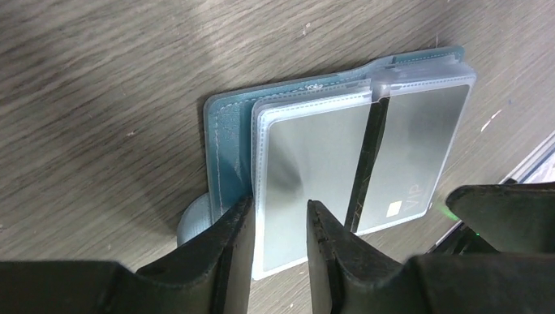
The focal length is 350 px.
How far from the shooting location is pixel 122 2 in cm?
9.3

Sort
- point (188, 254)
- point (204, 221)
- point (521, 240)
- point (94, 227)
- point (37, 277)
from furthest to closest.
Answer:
point (521, 240)
point (204, 221)
point (94, 227)
point (188, 254)
point (37, 277)

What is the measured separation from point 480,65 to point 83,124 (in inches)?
9.52

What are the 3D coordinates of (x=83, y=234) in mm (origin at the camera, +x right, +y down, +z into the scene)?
(-66, 27, 120)

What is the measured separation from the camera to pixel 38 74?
0.294 ft

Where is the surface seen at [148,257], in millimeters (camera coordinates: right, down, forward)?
(-52, 41, 142)

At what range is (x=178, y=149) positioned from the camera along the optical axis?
12.5 centimetres

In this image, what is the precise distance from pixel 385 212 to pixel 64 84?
0.167m

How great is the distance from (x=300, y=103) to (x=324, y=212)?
0.041 meters

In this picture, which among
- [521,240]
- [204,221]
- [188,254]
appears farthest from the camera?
[521,240]

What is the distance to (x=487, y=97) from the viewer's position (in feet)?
0.882

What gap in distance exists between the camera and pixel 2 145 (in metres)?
0.093

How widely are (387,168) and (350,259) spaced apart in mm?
107

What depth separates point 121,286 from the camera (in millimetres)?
36

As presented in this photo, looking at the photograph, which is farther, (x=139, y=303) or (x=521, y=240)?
(x=521, y=240)

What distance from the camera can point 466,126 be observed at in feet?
0.896

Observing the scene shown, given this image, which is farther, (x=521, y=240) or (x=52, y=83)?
(x=521, y=240)

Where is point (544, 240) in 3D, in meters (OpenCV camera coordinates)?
(0.132, 0.041, 0.168)

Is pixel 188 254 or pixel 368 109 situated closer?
pixel 188 254

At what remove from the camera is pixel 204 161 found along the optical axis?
135 millimetres

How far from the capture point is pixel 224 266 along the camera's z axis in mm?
78

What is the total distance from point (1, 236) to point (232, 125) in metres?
0.078

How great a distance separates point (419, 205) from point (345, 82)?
0.107 metres
